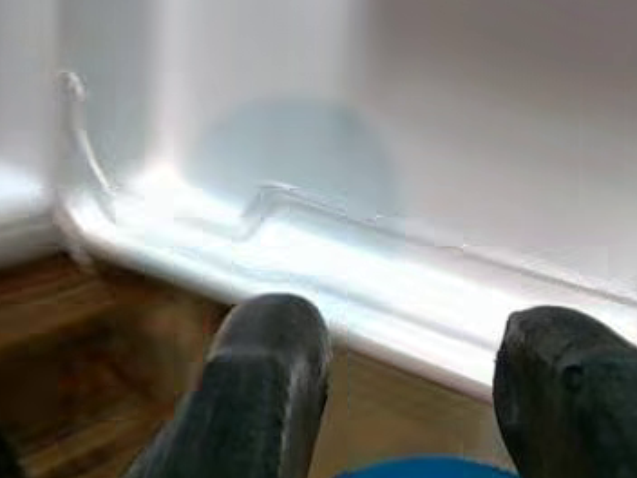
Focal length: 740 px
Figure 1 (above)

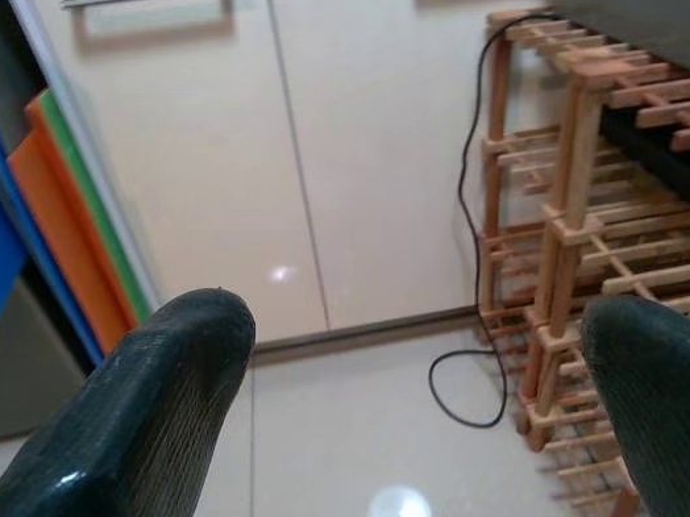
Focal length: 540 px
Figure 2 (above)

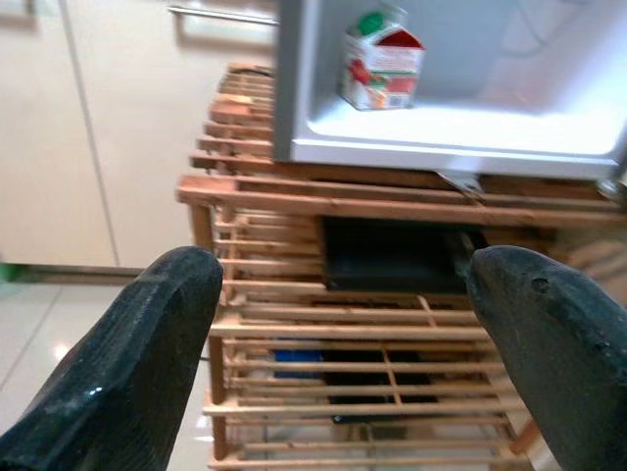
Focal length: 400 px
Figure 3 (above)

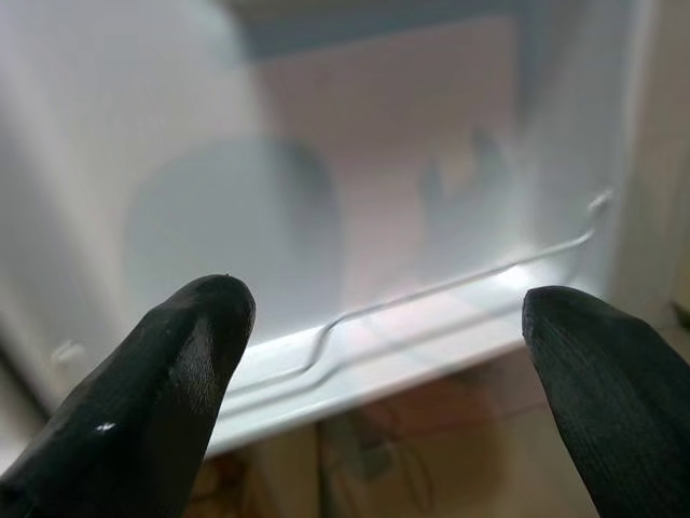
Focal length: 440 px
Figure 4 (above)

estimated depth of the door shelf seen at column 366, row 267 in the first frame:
13.9 inches.
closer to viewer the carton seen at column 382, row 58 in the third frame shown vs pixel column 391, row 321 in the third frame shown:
The carton seen at column 382, row 58 in the third frame shown.
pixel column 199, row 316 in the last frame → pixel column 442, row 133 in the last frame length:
8.5 inches.
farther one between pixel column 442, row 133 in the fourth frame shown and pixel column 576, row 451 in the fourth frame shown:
Pixel column 442, row 133 in the fourth frame shown.
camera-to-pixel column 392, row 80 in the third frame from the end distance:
30.6 inches.
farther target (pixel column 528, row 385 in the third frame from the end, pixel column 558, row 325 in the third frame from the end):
Pixel column 528, row 385 in the third frame from the end.
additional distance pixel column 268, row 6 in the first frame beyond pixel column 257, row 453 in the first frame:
11.9 inches.
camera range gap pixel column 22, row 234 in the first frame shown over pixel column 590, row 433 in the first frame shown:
16.6 inches.
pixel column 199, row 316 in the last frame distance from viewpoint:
3.0 inches.
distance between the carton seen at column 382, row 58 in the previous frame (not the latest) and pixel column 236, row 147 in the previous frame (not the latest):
7.7 inches.
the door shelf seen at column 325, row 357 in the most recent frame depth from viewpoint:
10.1 inches.
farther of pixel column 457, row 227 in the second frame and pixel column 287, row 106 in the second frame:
Pixel column 457, row 227 in the second frame.
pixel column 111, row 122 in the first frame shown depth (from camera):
16.3 inches.
